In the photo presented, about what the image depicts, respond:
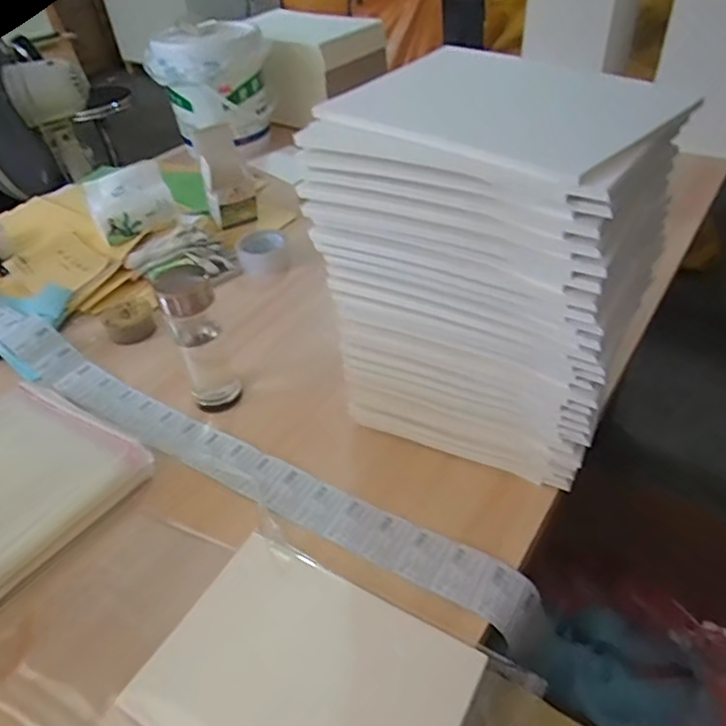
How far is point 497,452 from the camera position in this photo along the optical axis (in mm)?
625

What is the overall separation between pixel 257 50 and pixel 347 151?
1035 millimetres

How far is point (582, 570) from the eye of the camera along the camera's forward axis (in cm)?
116.0

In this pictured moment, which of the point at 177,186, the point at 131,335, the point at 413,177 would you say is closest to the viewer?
the point at 413,177

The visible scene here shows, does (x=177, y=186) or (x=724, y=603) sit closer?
(x=724, y=603)

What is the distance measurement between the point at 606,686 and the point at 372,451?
59.0cm

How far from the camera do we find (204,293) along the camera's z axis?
2.222 ft

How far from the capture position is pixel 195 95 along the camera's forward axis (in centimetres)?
131.0

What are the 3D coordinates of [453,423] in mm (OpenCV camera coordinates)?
(99, 66, 624)

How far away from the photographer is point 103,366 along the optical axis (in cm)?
85.9

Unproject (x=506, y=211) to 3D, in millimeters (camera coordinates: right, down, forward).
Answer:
(104, -109, 415)

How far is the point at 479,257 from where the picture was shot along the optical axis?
453 millimetres

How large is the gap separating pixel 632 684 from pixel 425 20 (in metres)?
2.518

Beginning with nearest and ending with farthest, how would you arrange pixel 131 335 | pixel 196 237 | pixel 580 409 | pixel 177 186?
pixel 580 409, pixel 131 335, pixel 196 237, pixel 177 186

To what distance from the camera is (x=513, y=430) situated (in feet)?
1.928

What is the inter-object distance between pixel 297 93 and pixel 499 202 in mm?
1146

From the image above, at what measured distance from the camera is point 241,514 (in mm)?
625

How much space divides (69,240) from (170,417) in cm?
51.7

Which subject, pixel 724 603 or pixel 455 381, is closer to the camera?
pixel 455 381

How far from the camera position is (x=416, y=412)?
2.098 ft

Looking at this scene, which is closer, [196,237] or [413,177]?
[413,177]

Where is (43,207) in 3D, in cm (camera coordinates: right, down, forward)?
(-65.8, -32.0, 119.0)

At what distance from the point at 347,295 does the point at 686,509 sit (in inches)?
33.21
